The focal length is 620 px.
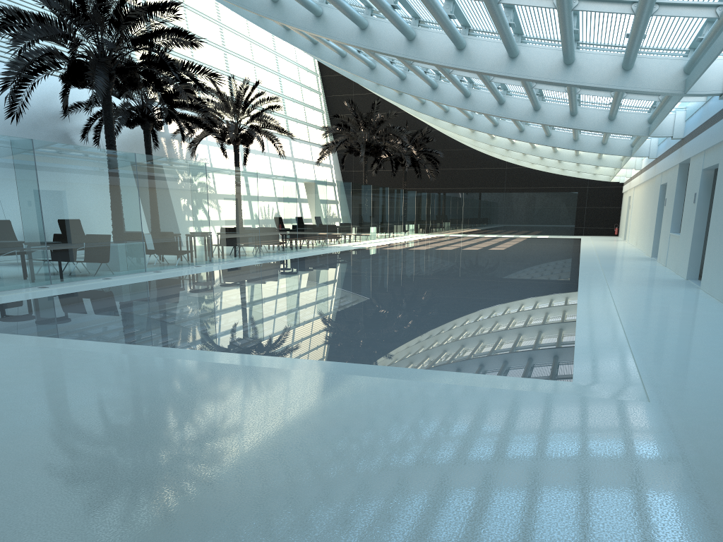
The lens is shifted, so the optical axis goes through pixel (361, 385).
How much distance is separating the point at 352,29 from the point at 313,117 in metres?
30.7

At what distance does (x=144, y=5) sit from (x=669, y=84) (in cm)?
1114

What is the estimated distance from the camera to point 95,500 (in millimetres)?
3032

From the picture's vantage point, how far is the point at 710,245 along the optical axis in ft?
36.6

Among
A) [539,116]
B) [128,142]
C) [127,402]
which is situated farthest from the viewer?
[128,142]

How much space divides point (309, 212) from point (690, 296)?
50.0ft

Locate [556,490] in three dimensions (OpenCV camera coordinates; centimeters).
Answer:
(100, 54, 316)

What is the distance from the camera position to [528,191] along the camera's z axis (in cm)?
3999

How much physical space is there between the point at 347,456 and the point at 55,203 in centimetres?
1084

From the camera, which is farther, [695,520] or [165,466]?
[165,466]

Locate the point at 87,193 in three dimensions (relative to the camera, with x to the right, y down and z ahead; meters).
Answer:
(-5.61, -3.92, 12.59)

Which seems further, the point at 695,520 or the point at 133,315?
the point at 133,315

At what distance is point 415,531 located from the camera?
9.01ft

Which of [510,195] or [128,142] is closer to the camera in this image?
[128,142]

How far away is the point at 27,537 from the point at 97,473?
2.26ft

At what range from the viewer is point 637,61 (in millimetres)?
10266

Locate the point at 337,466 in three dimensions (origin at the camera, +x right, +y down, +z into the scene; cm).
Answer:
(-13, 45, 344)

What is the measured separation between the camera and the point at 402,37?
11.4 m

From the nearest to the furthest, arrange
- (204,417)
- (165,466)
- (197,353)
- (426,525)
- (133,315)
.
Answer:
(426,525)
(165,466)
(204,417)
(197,353)
(133,315)

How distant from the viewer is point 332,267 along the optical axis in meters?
16.6

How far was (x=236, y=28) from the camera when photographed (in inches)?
1264

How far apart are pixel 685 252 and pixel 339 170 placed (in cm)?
3331

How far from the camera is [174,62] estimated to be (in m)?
13.1
